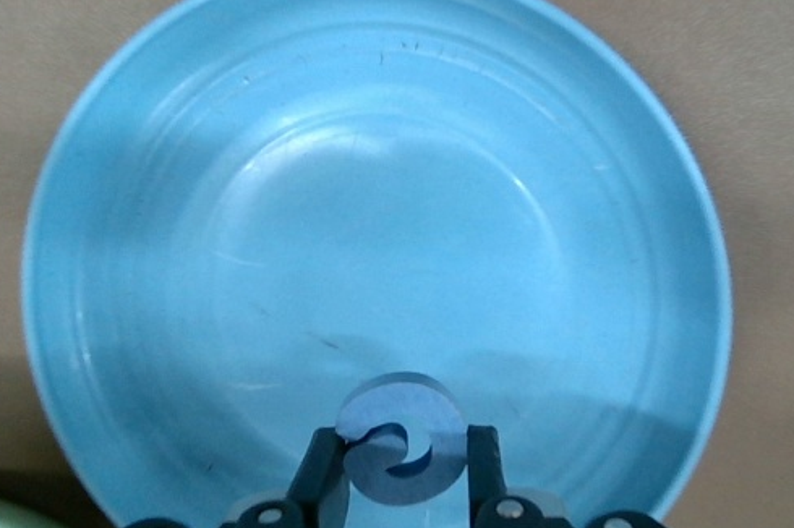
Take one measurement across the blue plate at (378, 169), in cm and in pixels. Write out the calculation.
Actual span ≈ 18.7 cm
Edge pixels: (25, 250), (720, 232)
Apparent span = √((720 - 25)² + (250 - 232)²) = 695 px
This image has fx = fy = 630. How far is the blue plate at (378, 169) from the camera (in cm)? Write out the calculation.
Depth = focal length · actual span / apparent span = 630 · 18.7 / 695 = 17.0 cm
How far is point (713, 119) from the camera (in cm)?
18.2
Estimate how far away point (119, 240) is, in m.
0.186
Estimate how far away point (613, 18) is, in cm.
18.0
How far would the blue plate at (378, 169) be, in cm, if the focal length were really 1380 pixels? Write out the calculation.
Depth = focal length · actual span / apparent span = 1380 · 18.7 / 695 = 37.1 cm
